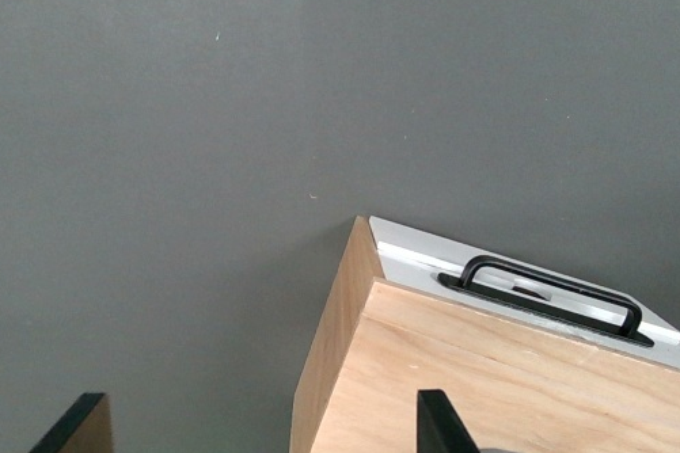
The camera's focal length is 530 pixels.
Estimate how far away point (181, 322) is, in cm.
66.2
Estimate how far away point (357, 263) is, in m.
0.512
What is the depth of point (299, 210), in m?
0.617
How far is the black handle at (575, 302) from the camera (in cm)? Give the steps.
Physical span ≈ 16.8 cm
Endpoints: (463, 269), (639, 322)
Apparent span = √((639 - 463)² + (322 - 269)²) = 184 px
Distance from the camera = focal length × physical span / apparent span = 530 × 16.8 / 184 = 48.4 cm
